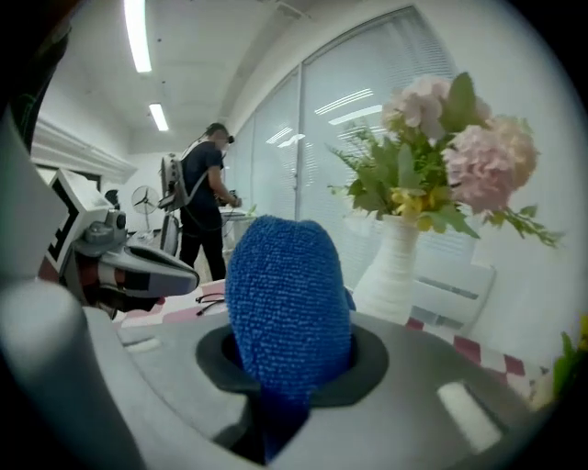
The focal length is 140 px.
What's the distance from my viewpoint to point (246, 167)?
Point (246, 167) has a depth from the camera of 1.811 metres.
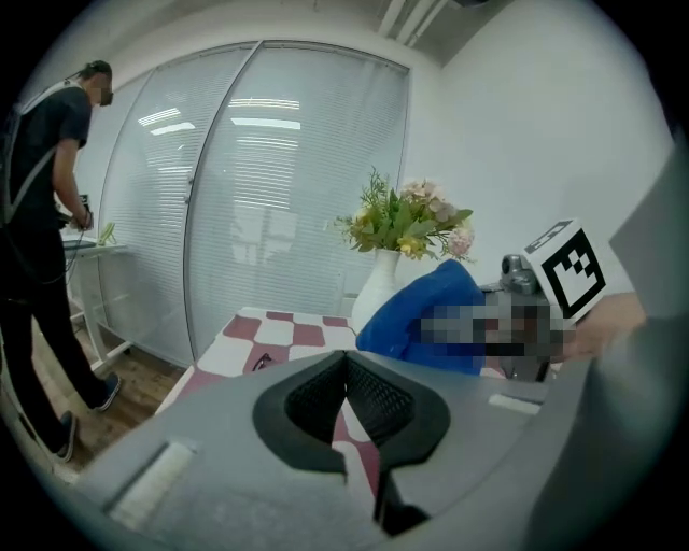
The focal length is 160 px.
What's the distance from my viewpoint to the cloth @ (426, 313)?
The cloth @ (426, 313) has a depth from the camera of 0.143 metres.
